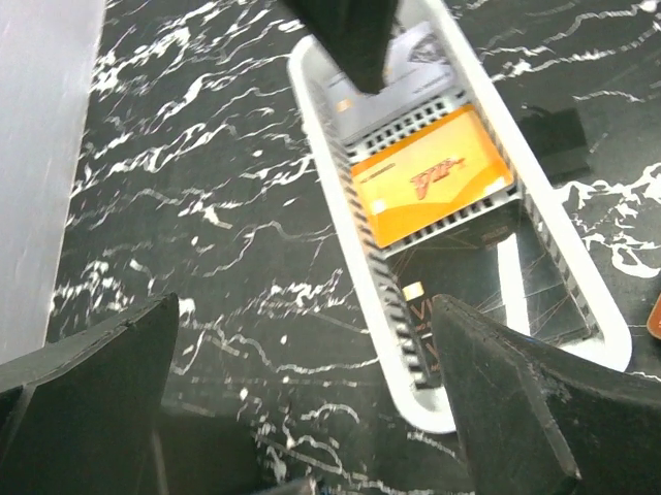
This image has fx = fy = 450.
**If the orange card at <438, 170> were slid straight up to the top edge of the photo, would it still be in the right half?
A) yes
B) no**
A

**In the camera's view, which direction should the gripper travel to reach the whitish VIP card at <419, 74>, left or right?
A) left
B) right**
B

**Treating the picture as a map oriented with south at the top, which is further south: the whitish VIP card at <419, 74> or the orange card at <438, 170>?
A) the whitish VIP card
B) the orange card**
A

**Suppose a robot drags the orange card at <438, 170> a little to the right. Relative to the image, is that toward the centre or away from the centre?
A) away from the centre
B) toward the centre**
A

